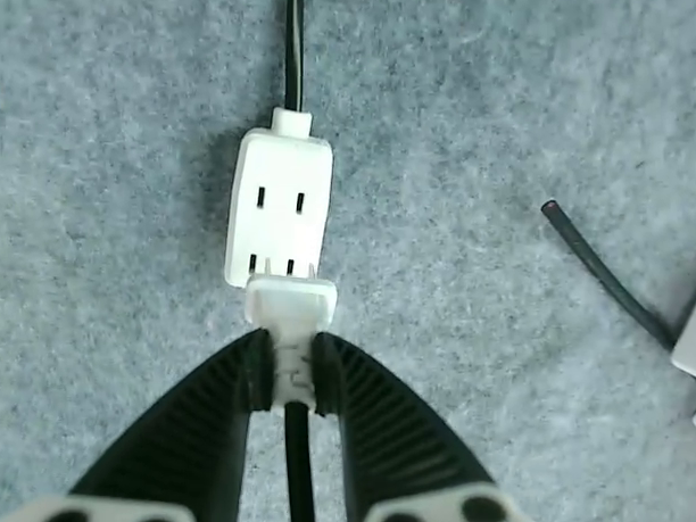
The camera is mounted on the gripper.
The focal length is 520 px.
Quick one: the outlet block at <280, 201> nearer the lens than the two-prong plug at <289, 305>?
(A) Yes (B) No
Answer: B
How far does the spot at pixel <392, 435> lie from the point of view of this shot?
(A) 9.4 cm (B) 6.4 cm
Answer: A
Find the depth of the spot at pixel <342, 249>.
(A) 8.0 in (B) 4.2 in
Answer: A
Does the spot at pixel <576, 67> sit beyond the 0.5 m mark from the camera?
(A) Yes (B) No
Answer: B
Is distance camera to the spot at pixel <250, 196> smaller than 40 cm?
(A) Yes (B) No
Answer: A
